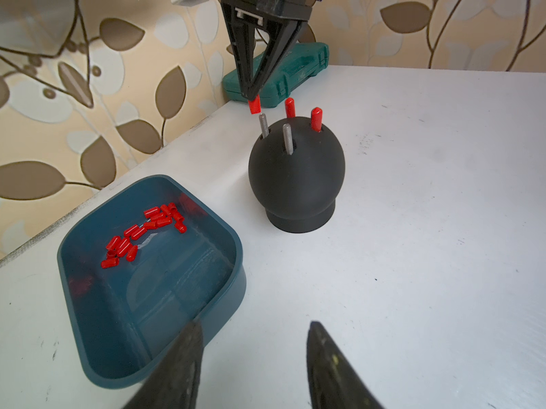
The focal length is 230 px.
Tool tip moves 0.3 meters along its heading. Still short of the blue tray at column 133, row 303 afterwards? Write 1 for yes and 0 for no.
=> 0
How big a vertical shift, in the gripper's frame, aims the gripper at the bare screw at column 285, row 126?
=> Just 0.050 meters up.
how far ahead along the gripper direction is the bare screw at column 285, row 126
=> 0.168 meters more.
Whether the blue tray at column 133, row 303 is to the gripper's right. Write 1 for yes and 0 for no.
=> 0
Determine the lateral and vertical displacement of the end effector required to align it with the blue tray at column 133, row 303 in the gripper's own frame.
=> Move 0.154 meters left and 0.149 meters down.
